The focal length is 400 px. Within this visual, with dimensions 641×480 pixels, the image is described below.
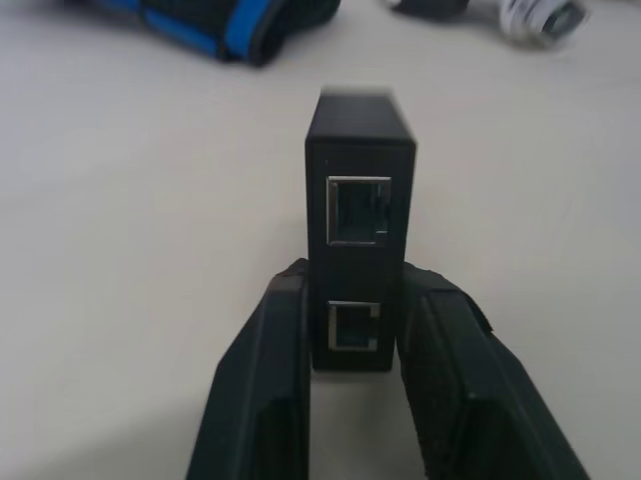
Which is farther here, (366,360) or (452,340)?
(366,360)

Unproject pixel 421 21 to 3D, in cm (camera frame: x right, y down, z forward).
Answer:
(7.9, -17.3, 30.7)

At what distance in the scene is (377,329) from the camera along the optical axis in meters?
0.09

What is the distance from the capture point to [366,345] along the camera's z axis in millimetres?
88

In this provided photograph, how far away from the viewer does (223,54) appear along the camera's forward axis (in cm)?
24.5

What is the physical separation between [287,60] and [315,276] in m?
0.20

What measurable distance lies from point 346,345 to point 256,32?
21.4 cm

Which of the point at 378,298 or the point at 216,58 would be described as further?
the point at 216,58

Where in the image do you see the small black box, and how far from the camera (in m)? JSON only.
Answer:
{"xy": [360, 250], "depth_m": 0.080}

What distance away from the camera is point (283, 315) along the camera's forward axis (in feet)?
0.23

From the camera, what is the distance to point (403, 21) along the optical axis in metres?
0.30

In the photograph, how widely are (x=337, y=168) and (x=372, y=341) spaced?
0.04 m

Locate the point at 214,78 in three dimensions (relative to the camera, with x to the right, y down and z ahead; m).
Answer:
(-0.062, -0.096, 0.230)

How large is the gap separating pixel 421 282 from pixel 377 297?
11 millimetres

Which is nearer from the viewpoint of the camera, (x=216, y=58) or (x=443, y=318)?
(x=443, y=318)

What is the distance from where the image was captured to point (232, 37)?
239mm

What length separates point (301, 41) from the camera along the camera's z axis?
0.27 metres

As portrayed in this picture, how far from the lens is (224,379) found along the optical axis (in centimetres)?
6.1
